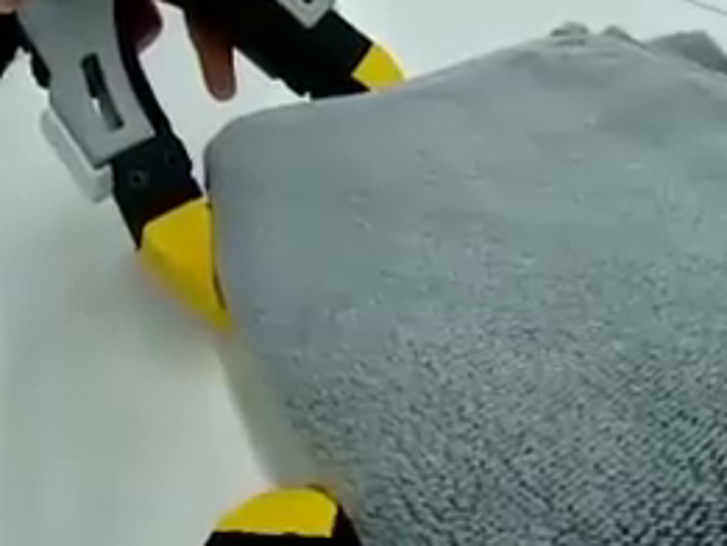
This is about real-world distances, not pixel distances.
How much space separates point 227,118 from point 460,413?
265mm

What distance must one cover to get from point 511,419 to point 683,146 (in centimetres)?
9.4

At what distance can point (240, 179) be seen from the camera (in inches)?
6.92

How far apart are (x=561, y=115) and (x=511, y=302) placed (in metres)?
0.078

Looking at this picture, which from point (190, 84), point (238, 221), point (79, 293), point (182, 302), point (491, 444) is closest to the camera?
point (491, 444)

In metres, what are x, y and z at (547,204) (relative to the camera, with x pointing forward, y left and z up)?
(0.137, -0.044, 0.017)

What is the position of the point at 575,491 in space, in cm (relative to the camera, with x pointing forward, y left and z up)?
(8.1, -3.0, -3.4)

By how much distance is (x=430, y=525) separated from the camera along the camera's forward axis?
87mm

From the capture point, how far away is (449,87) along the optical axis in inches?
7.48

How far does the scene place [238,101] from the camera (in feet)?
1.107

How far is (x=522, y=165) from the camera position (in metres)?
0.151

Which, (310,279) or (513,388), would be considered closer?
(513,388)

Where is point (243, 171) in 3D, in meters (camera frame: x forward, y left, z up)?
(0.178, 0.038, 0.030)

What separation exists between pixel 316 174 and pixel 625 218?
87mm

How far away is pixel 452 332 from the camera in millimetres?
115

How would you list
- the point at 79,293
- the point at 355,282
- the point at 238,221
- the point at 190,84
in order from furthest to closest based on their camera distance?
the point at 190,84 > the point at 79,293 > the point at 238,221 > the point at 355,282

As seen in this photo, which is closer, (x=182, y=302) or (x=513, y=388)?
(x=513, y=388)

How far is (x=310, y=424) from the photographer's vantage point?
0.373 ft

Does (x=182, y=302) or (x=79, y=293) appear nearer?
(x=182, y=302)

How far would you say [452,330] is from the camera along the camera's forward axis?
0.378 ft

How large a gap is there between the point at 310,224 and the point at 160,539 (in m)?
0.095

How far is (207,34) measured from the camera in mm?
222

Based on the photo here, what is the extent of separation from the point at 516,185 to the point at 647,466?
0.085 metres
